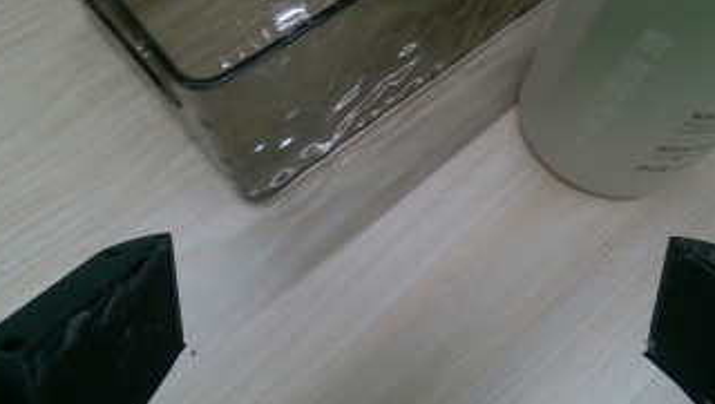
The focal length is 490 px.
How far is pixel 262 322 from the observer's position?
18.3 centimetres

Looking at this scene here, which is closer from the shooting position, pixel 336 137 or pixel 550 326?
pixel 550 326

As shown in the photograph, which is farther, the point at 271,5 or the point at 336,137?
the point at 271,5

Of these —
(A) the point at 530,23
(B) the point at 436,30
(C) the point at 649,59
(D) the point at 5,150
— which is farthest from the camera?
(A) the point at 530,23

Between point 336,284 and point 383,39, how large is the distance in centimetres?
9.2

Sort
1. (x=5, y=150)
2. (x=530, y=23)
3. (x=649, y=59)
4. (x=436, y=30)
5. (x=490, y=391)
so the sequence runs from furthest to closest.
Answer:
(x=530, y=23)
(x=5, y=150)
(x=436, y=30)
(x=490, y=391)
(x=649, y=59)

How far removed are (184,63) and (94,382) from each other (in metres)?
0.197

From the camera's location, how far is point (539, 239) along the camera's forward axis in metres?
0.194

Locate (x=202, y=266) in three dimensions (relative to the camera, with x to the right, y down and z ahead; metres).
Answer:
(-0.061, 0.026, 0.193)

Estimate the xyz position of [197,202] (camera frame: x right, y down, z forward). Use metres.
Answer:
(-0.067, 0.000, 0.205)

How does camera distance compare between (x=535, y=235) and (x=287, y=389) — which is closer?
(x=287, y=389)

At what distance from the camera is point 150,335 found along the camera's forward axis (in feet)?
0.264

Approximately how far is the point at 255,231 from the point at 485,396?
0.356ft

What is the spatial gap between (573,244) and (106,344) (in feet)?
0.570

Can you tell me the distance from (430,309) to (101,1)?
0.537ft

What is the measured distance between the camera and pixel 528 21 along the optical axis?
0.797 feet

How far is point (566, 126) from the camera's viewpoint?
185mm

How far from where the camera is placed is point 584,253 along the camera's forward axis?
0.190m

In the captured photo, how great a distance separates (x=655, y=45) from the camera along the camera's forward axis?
14.1 cm

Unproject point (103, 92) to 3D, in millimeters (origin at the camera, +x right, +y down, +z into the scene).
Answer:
(-118, -51, 231)

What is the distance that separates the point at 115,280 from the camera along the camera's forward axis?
7.4 centimetres

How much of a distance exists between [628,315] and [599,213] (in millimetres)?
43

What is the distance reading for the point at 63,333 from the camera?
0.062m
